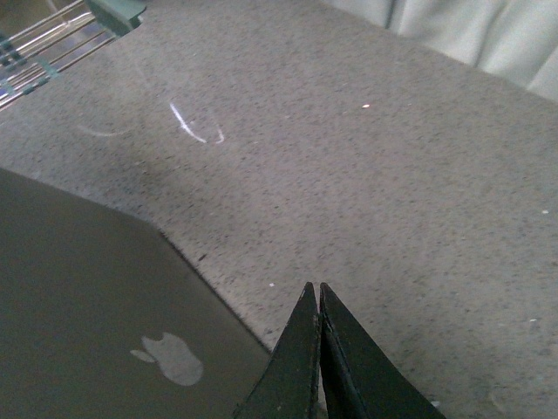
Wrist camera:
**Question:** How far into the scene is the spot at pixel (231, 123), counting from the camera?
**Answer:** 38.0 centimetres

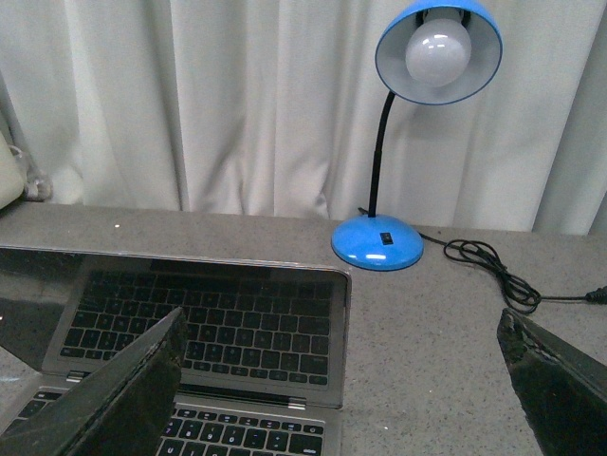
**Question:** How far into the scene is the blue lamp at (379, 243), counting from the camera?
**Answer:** 55.9 centimetres

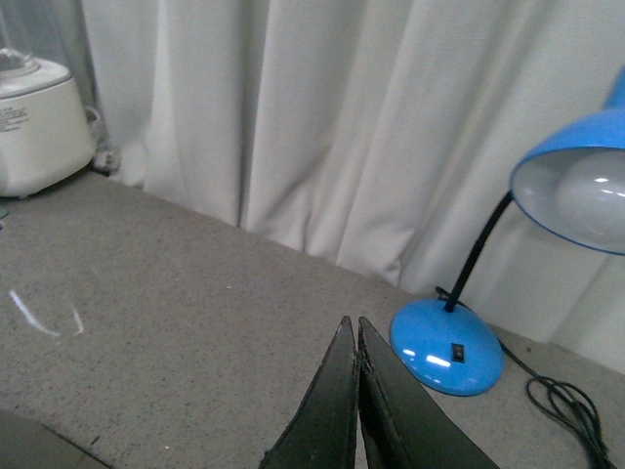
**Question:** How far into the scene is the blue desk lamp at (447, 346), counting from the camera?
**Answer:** 46.7 centimetres

